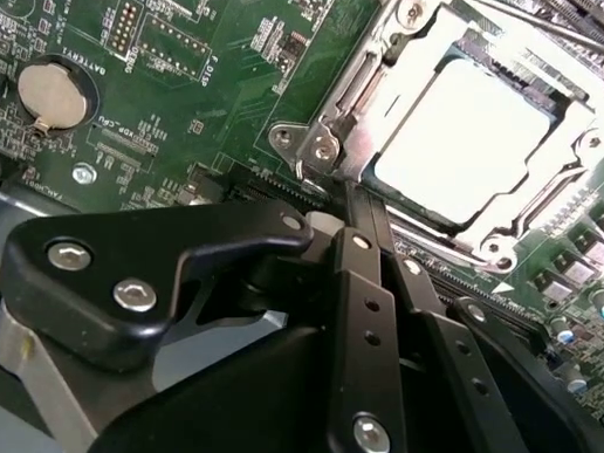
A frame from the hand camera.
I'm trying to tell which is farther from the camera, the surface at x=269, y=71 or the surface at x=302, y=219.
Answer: I think the surface at x=269, y=71.
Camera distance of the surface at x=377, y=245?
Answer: 12.2 cm.
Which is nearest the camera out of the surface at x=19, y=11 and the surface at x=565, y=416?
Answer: Closer: the surface at x=565, y=416
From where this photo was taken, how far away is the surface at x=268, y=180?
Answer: That's 15.9 cm.
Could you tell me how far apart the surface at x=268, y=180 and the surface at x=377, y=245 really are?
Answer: 5.3 cm
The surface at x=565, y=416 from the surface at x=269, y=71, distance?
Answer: It's about 11.6 cm.
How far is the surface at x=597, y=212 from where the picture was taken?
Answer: Depth: 15.7 cm.
